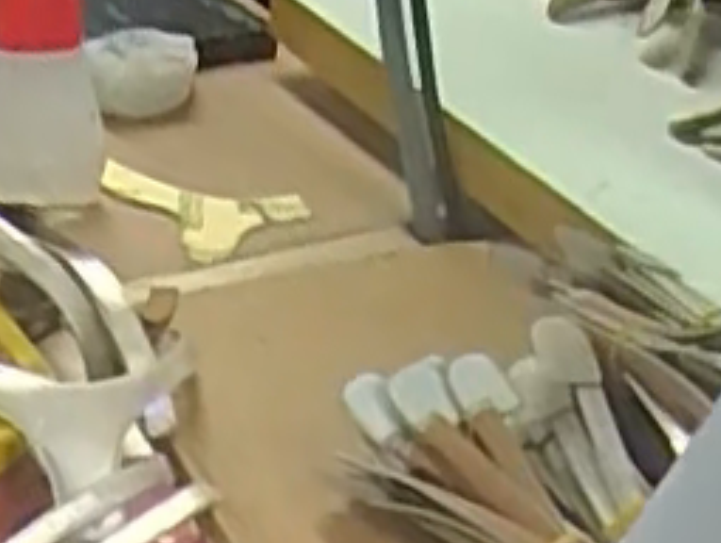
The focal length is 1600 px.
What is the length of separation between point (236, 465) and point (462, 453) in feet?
0.356

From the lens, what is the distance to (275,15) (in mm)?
1108

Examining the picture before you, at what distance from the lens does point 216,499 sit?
2.138ft

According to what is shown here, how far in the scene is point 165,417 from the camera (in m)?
0.695

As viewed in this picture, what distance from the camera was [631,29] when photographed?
102.8cm

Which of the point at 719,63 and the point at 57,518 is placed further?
the point at 719,63

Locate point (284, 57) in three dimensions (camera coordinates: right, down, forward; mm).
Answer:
(-51, -142, 1074)

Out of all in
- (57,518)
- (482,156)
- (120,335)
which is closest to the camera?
(57,518)

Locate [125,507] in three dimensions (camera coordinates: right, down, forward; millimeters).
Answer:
(-95, 96, 643)

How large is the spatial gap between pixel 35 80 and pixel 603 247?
32.2cm

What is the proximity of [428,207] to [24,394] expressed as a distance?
34.5 centimetres

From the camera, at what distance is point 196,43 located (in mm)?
1060

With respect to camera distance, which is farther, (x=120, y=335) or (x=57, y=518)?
(x=120, y=335)

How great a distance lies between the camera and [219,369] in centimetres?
73.2

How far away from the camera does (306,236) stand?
2.992 feet

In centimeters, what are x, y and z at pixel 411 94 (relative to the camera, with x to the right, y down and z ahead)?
(2.9, -10.2, 93.0)

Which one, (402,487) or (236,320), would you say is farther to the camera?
(236,320)

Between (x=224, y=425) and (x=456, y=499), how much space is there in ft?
0.412

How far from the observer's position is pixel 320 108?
1.032m

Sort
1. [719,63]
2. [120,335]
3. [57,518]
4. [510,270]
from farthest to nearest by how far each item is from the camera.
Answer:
1. [719,63]
2. [510,270]
3. [120,335]
4. [57,518]

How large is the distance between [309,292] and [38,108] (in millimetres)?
185

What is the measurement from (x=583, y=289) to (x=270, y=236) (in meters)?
0.224

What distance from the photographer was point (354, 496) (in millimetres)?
660
